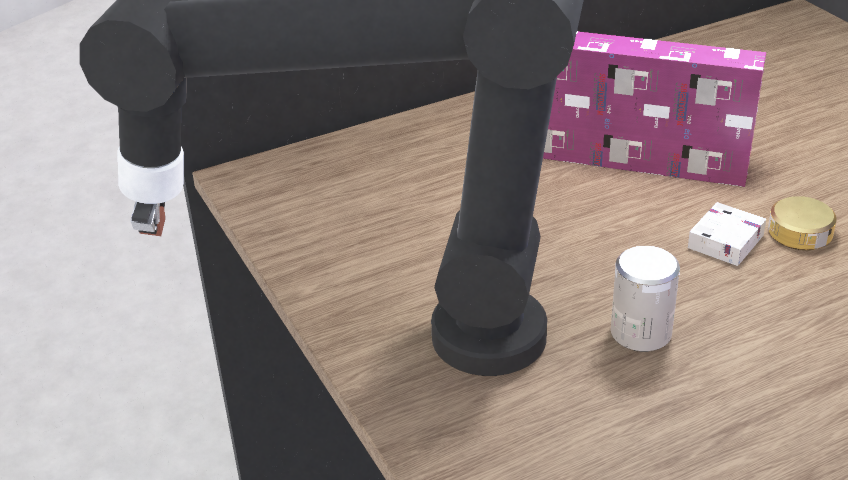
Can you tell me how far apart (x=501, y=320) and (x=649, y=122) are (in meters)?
0.483

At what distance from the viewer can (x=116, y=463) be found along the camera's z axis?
100.37 inches

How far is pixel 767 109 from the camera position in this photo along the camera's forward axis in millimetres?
1842

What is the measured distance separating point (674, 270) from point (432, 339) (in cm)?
30.0

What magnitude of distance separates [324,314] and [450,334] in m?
0.184

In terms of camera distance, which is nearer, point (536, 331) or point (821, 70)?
point (536, 331)

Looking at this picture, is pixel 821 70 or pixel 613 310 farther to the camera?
pixel 821 70

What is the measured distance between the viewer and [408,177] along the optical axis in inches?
67.71

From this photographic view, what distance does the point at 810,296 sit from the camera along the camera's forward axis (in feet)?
4.802

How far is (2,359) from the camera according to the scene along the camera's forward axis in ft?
9.328

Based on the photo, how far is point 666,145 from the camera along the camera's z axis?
1.668 metres

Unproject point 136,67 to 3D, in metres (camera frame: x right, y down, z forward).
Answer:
(-0.299, -0.179, 1.203)

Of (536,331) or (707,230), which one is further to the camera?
(707,230)

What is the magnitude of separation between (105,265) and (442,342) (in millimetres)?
1980

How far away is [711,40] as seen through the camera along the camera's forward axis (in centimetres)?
204.2

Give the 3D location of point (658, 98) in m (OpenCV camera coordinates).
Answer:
(0.330, -0.199, 1.628)

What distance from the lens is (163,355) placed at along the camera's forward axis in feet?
9.297
